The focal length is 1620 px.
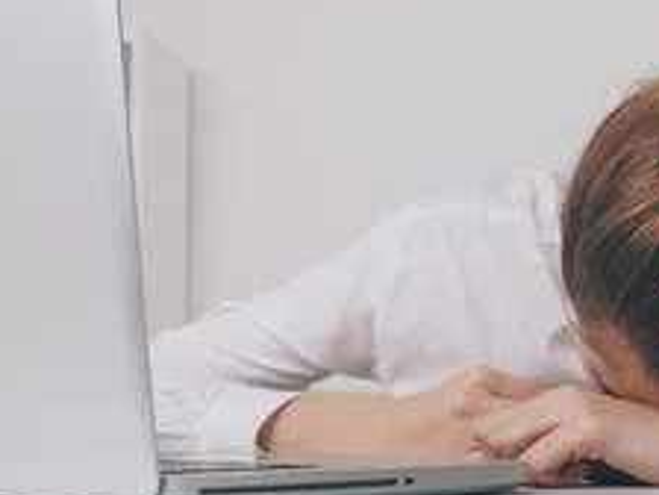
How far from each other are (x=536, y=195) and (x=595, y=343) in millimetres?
474

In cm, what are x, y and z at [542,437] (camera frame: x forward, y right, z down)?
(118, 16, 14)

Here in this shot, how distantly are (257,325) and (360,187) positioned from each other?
1427 mm

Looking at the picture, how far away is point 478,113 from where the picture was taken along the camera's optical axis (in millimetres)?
3029

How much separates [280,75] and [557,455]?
2021 mm

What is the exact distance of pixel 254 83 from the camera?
311cm

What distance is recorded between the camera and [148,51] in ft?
9.28

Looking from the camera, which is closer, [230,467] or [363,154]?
[230,467]

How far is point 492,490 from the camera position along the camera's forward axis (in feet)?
3.22

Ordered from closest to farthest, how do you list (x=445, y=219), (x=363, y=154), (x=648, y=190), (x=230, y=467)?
(x=230, y=467) < (x=648, y=190) < (x=445, y=219) < (x=363, y=154)

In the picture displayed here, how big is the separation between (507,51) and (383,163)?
31 centimetres

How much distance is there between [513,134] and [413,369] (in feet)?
4.43

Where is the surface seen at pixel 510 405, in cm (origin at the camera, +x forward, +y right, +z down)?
(131, 15, 13)

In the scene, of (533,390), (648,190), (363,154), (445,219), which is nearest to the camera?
(648,190)

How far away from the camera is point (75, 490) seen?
0.74m

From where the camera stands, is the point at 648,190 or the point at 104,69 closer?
the point at 104,69

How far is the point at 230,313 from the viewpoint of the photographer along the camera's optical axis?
167cm

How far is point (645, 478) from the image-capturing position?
1.19 metres

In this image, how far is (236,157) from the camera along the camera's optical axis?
3091 millimetres

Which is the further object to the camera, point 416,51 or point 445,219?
point 416,51

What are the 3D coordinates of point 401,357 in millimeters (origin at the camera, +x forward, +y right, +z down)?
(1713, 76, 116)

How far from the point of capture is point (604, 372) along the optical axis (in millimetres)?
1344

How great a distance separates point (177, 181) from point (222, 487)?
231 centimetres
